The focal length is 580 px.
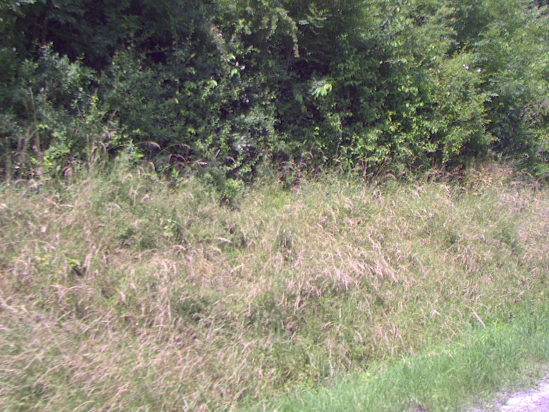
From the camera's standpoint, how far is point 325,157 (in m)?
10.8

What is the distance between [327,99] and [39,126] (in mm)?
5393

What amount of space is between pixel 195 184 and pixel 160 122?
113 cm

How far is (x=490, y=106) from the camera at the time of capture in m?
15.6

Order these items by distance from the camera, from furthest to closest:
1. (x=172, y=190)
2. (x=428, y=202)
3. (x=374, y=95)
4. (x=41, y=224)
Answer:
(x=374, y=95) → (x=428, y=202) → (x=172, y=190) → (x=41, y=224)

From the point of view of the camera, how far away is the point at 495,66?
15.2 metres

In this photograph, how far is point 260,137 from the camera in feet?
32.6

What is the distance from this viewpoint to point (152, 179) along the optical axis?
7.95 meters

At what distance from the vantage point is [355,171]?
11.0 meters

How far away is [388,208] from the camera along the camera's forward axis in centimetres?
961

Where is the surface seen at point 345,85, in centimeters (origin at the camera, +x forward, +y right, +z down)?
(1107, 132, -219)

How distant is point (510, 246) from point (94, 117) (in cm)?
813

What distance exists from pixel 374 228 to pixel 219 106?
3024 mm

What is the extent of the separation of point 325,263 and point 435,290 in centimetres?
143

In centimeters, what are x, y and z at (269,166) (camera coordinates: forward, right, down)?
(945, -10, -62)

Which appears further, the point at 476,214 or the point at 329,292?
the point at 476,214

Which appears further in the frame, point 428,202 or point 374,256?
point 428,202

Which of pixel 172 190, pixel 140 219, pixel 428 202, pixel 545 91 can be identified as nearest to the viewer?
pixel 140 219

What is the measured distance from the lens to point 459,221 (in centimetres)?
1062

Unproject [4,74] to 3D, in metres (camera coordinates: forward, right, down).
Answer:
(6.96, -3.38, -1.58)

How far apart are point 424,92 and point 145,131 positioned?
715cm

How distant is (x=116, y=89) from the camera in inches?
305

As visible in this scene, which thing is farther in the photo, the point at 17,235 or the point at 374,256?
the point at 374,256
